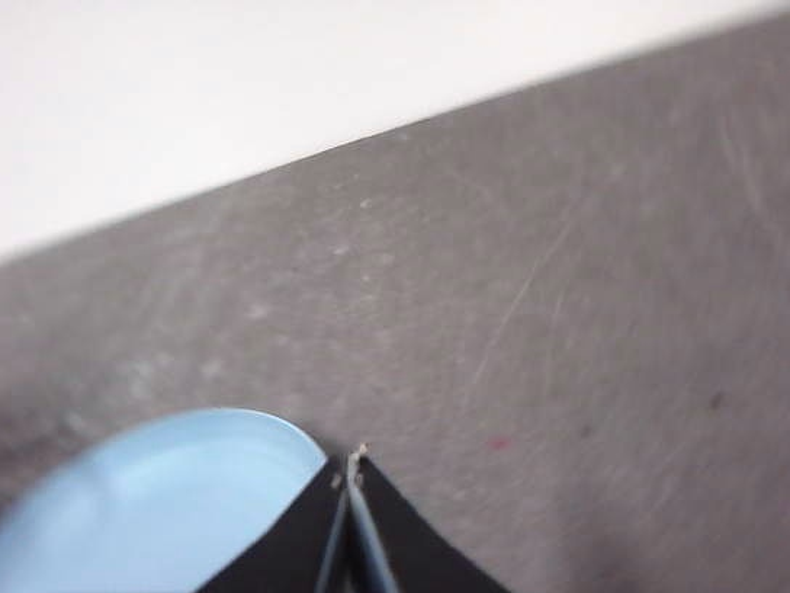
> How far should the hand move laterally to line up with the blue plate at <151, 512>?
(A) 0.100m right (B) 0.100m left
B
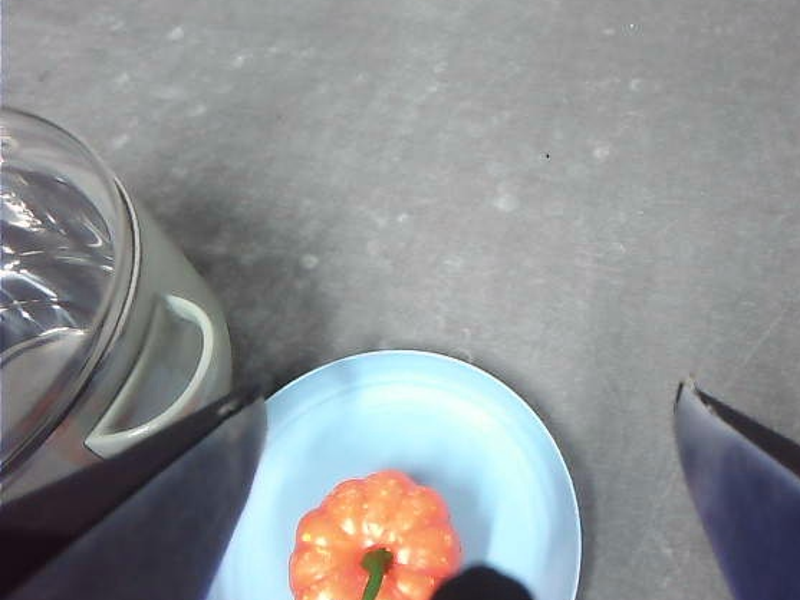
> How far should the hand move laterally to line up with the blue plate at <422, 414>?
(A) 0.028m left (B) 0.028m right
A
